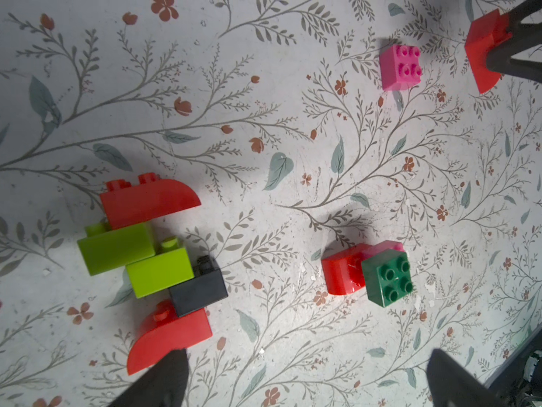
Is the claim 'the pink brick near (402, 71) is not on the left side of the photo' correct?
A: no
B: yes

B

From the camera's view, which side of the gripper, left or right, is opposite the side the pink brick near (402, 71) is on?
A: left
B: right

A

